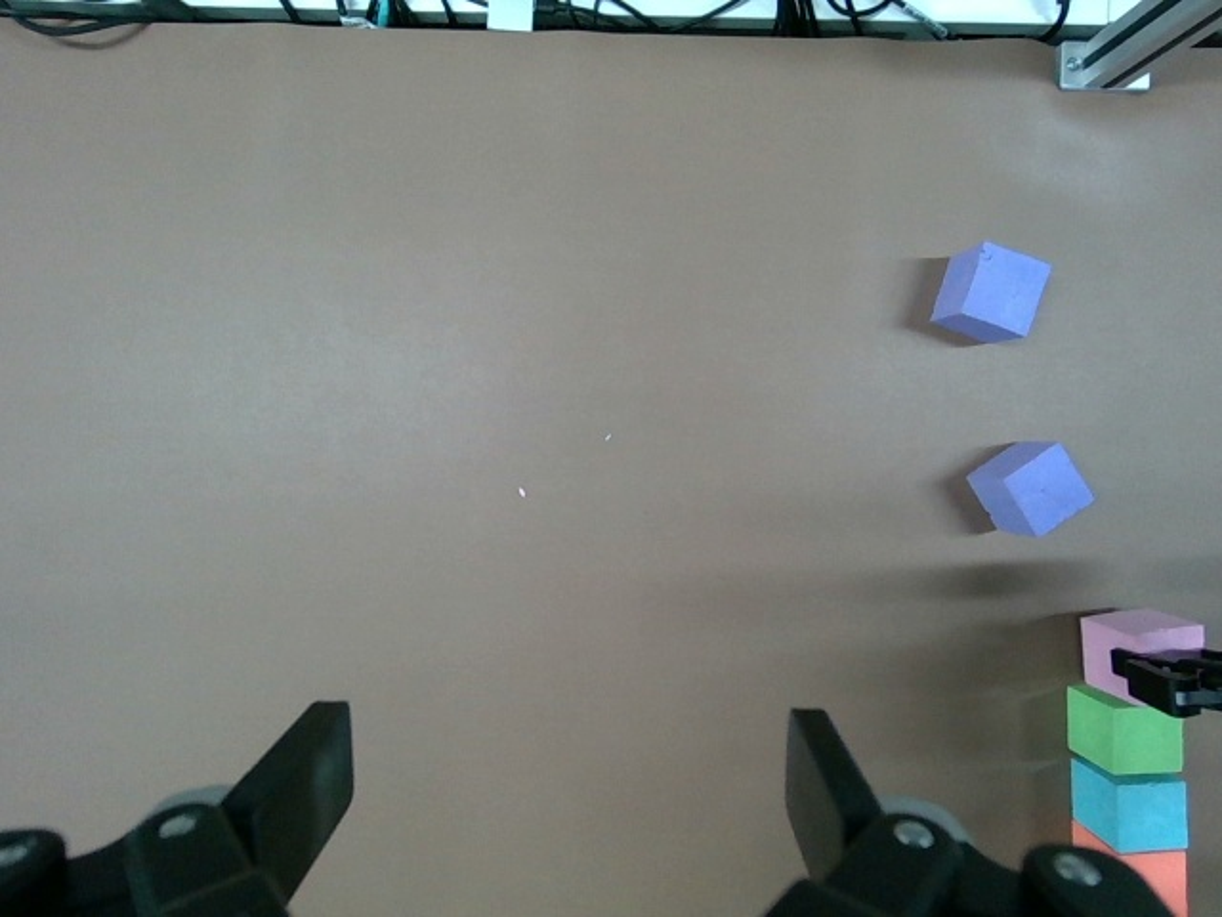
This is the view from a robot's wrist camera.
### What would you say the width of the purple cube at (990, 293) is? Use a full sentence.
The estimated width of the purple cube at (990, 293) is 7.7 cm.

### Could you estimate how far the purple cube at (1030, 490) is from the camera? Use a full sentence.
The purple cube at (1030, 490) lies at roughly 60.7 cm from the camera.

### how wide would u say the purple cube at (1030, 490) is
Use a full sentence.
A gripper closing on the purple cube at (1030, 490) needs an opening of about 7.8 cm.

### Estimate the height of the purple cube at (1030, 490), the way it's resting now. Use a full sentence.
The purple cube at (1030, 490) rises 6.3 cm from the table.

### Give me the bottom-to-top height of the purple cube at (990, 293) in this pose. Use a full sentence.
The purple cube at (990, 293) stands 6.4 cm high.

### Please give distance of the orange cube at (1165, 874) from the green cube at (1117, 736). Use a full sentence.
The orange cube at (1165, 874) and the green cube at (1117, 736) sit about 12.7 cm from each other.

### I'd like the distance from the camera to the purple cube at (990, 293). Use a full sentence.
Seen from the camera, the purple cube at (990, 293) lies at a depth of 59.8 cm.

